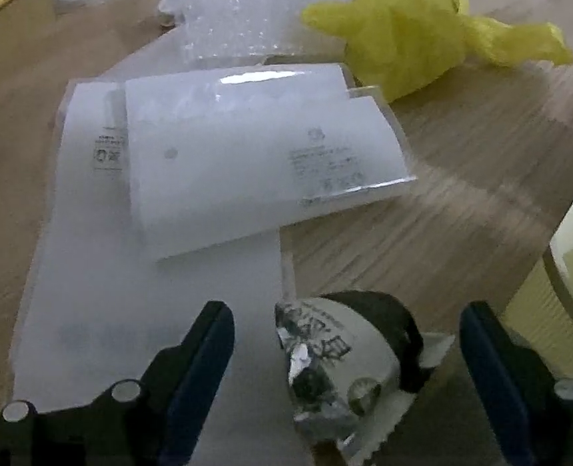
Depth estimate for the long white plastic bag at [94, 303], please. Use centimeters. ~14.9 centimetres
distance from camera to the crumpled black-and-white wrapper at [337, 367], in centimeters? ~9.9 centimetres
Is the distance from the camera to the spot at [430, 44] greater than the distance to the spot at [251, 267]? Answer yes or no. yes
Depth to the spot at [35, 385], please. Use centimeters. ~12.8 centimetres
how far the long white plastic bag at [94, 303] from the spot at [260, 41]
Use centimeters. ~17.1 centimetres
